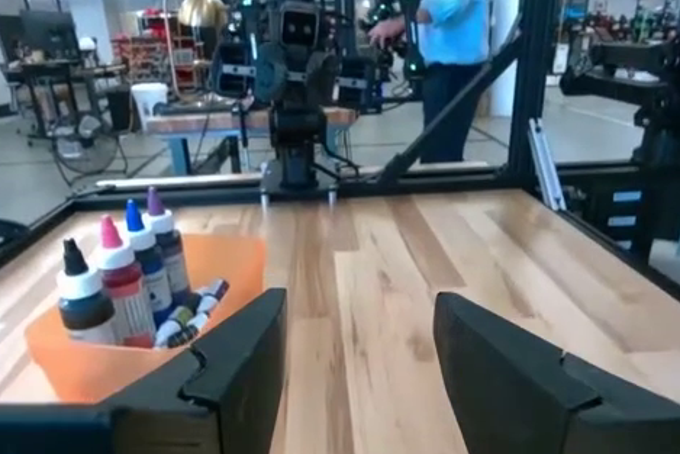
Which way should the end effector shift to line up with the orange tray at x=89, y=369, left or right? Tell me briefly.
Answer:
I'd say left.
Should the arm shift up or down, in the image from its camera, to be aimed at the orange tray? Tell me briefly.
Answer:
Down.
Determine the axial distance between the fingertips and the orange tray. Tell me briefly.
Answer:
155 mm in the pointing direction.
